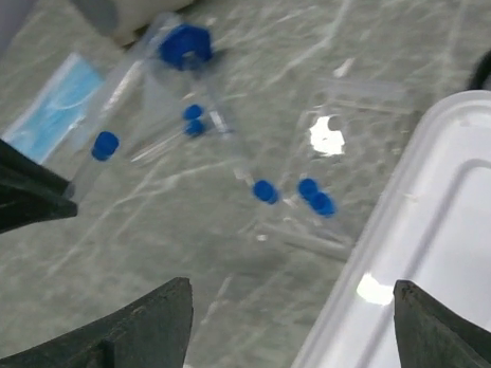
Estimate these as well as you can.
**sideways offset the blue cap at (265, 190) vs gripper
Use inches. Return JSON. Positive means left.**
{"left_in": 1}

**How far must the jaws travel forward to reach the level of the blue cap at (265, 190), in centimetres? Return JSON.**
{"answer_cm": 13}

